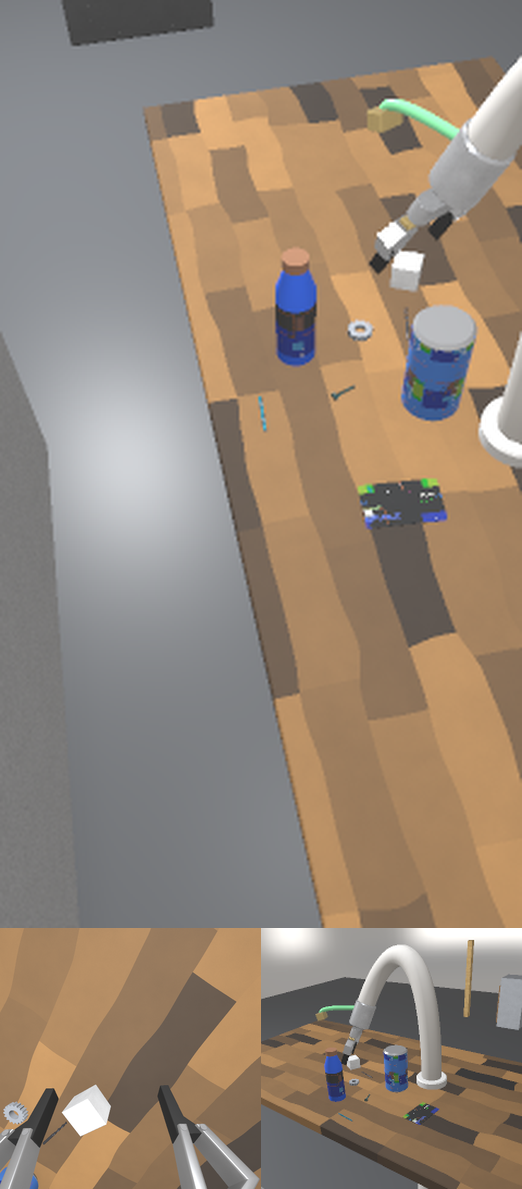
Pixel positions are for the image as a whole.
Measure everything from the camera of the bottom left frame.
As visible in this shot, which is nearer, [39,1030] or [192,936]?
[192,936]

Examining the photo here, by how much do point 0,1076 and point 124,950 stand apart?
0.21 meters

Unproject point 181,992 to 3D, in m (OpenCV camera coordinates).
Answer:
(0.049, -0.065, 0.138)

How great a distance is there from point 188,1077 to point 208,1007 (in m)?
0.07

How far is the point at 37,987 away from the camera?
13.6 centimetres

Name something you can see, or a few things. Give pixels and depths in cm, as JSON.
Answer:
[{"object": "block", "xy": [87, 1110], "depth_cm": 13.5}, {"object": "gear", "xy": [13, 1115], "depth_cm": 17.5}]

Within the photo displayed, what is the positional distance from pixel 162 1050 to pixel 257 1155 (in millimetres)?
182

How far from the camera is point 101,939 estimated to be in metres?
0.13

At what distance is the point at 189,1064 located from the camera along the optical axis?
15.7cm

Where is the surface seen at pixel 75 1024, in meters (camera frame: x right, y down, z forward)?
(-0.061, -0.039, 0.146)

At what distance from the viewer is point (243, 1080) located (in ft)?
0.53

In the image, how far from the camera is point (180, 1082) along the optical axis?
0.16 metres

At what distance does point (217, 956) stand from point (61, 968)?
0.15 metres

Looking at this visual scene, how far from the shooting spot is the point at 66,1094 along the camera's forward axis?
169 mm

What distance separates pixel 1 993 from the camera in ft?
0.45

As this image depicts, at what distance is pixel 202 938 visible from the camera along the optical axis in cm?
12.7
